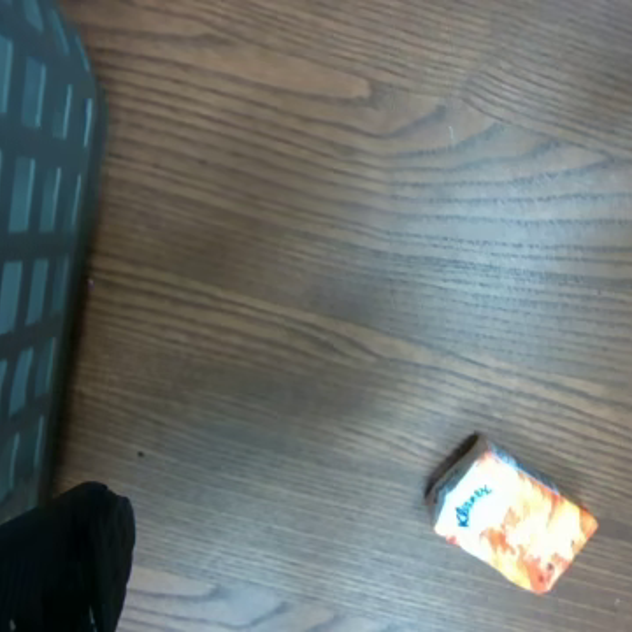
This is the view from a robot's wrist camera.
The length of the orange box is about 8 cm.
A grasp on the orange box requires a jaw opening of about 5 cm.
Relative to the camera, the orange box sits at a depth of 29 cm.
